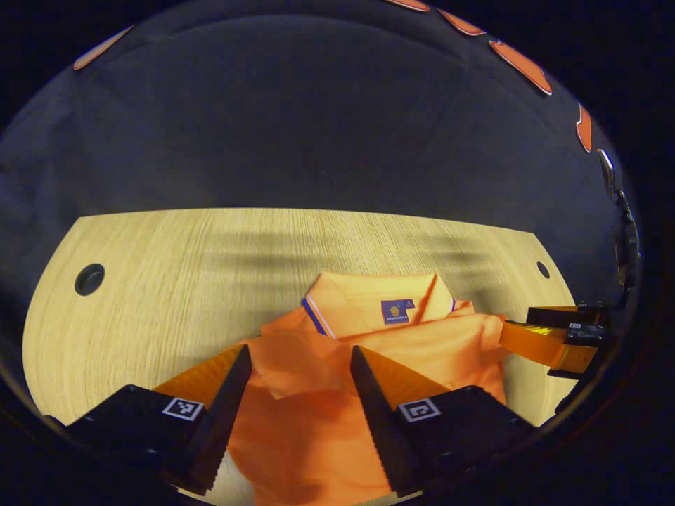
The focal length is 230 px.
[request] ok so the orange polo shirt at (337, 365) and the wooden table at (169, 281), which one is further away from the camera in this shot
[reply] the wooden table
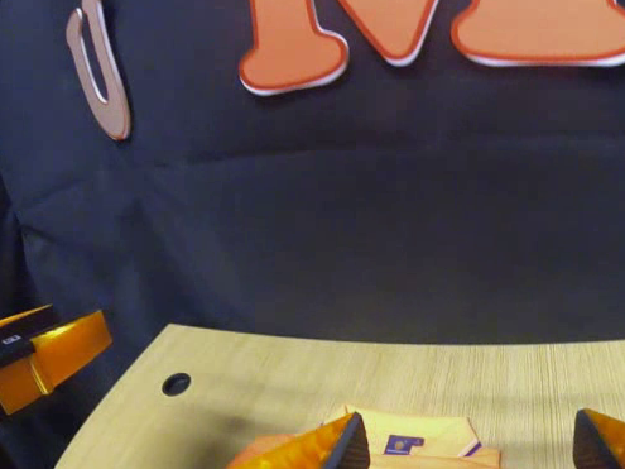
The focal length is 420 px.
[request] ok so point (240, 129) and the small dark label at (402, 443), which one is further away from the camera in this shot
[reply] point (240, 129)
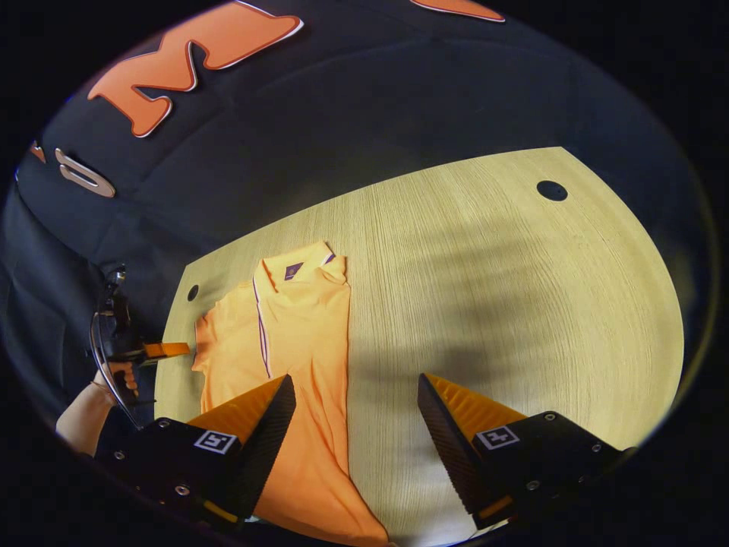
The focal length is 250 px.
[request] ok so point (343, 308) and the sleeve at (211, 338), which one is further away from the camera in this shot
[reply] the sleeve at (211, 338)
